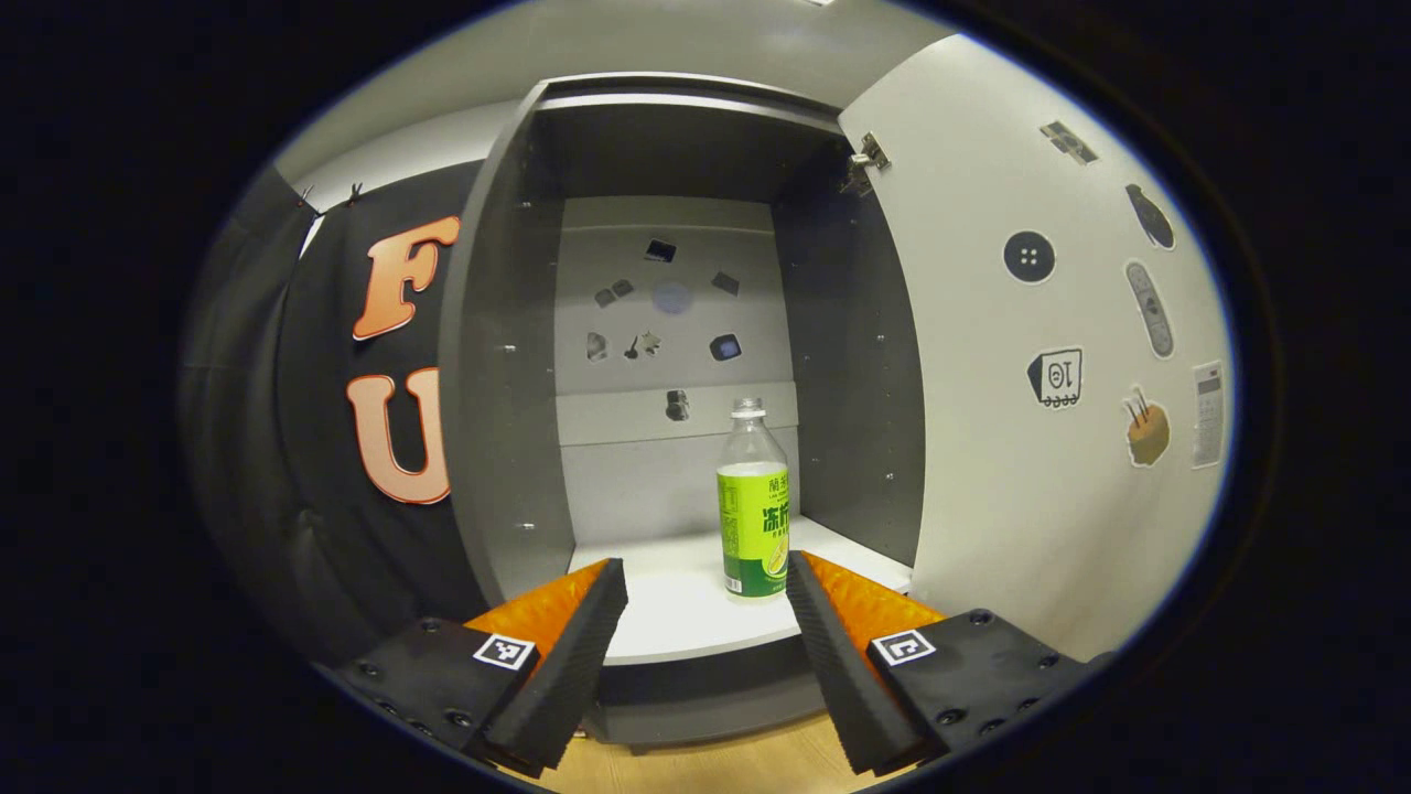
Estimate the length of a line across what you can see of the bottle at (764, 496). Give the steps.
True size ≈ 6.1 cm
Edge pixels: (718, 500), (790, 495)
Size in the image = √((790 - 718)² + (500 - 495)²) = 72 px
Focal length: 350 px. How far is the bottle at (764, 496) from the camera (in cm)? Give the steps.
Depth = focal length · true size / size in the image = 350 · 6.1 / 72 = 29.7 cm
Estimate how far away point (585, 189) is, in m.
0.456
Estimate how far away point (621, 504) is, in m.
0.471
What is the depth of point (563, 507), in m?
0.418
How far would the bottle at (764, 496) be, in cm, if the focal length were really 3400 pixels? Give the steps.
Depth = focal length · true size / size in the image = 3400 · 6.1 / 72 = 288.1 cm
